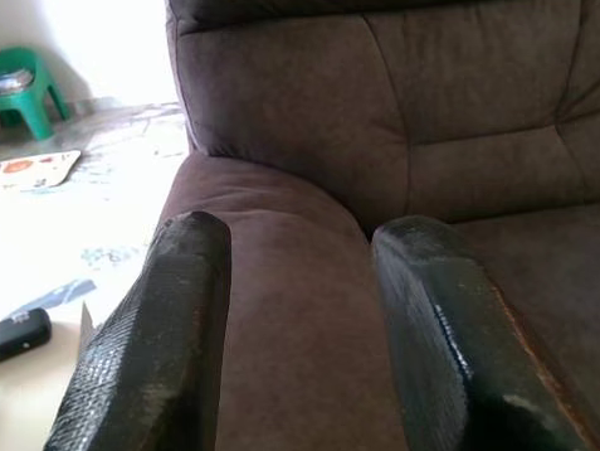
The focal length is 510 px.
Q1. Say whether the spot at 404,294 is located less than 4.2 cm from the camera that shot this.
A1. nope

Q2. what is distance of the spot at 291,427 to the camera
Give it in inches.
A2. The camera is 12.9 in from the spot at 291,427.

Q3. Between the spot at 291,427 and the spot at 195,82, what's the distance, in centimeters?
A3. Roughly 50.3 cm in a straight line.

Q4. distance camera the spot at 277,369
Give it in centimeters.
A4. 36.5 cm from the camera.

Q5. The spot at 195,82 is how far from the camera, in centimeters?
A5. Estimated at 68.6 cm.

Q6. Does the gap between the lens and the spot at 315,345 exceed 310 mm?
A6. yep

